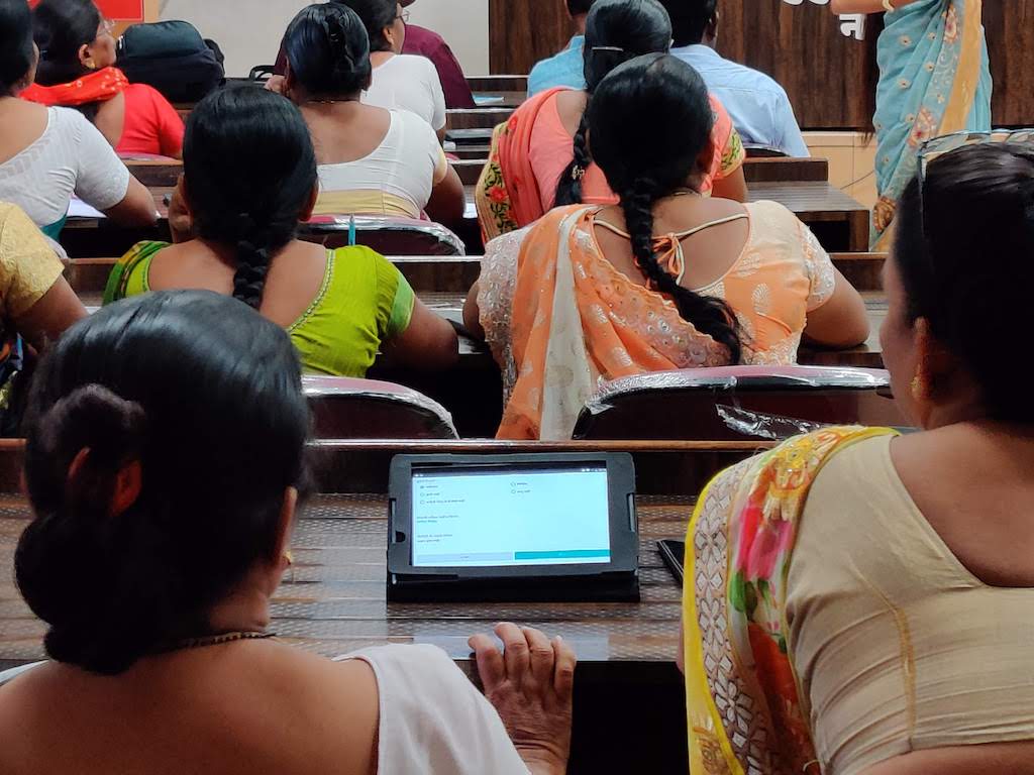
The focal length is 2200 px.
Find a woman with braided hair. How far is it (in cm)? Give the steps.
Pixel: (650, 264)
Edge pixels: (492, 351), (774, 203)
Apparent size = sqrt((774 - 492)^2 + (351 - 203)^2) = 318 px
Physical size ≈ 41.6 cm
Depth = focal length * physical size / apparent size = 2200 * 41.6 / 318 = 287.8 cm
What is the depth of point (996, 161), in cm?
179.4
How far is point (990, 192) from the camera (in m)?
1.780
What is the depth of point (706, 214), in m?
2.858
